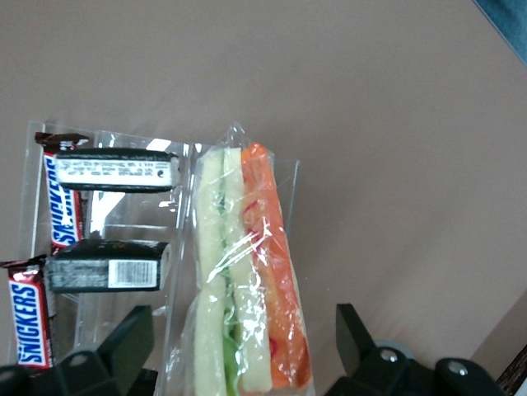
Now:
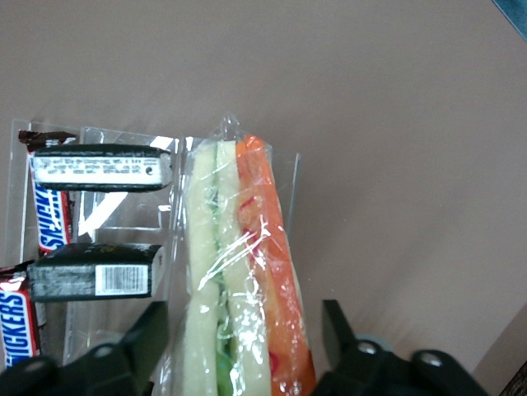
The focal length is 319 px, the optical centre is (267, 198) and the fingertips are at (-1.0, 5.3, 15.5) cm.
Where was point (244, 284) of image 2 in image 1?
[248, 278]
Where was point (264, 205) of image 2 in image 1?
[267, 208]
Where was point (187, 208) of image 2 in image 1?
[197, 209]
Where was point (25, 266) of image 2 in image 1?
[37, 260]
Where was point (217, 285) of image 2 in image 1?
[224, 279]
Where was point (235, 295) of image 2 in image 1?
[240, 288]
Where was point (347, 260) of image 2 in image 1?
[343, 260]
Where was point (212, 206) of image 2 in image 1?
[219, 208]
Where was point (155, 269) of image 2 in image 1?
[163, 264]
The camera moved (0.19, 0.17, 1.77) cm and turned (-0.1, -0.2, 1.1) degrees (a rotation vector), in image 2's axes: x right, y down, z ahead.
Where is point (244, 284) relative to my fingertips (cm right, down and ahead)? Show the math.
In image 1: (248, 278)
Lens distortion: small
With the camera's turn undone = (248, 278) rotated by (0.1, 0.2, -1.1) degrees = (251, 278)
Parallax in x = 251 - 244 = 7 px, too small to triangulate
Depth by eye ≈ 14.0 cm
Right of the camera = (x - centre x) · depth / focal length = (244 - 267) · 14.0 / 319 = -1.0 cm
Down from the camera = (y - centre y) · depth / focal length = (284 - 198) · 14.0 / 319 = 3.8 cm
Offset = (right, down, depth) - fingertips = (-1.0, 3.8, 14.0) - (-1.0, 5.3, 15.5) = (0.0, -1.5, -1.5) cm
Between the fingers? maybe
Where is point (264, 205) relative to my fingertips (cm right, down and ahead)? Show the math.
In image 1: (267, 208)
Lens distortion: small
With the camera's turn undone = (267, 208) rotated by (0.1, 0.2, -1.1) degrees = (268, 207)
Parallax in x = 268 - 264 = 4 px, too small to triangulate
Depth by eye ≈ 16.7 cm
Right of the camera = (x - centre x) · depth / focal length = (264 - 267) · 16.7 / 319 = -0.2 cm
Down from the camera = (y - centre y) · depth / focal length = (205 - 198) · 16.7 / 319 = 0.4 cm
Offset = (right, down, depth) - fingertips = (-0.2, 0.4, 16.7) - (-1.0, 5.3, 15.5) = (0.8, -4.9, 1.2) cm
Between the fingers? no
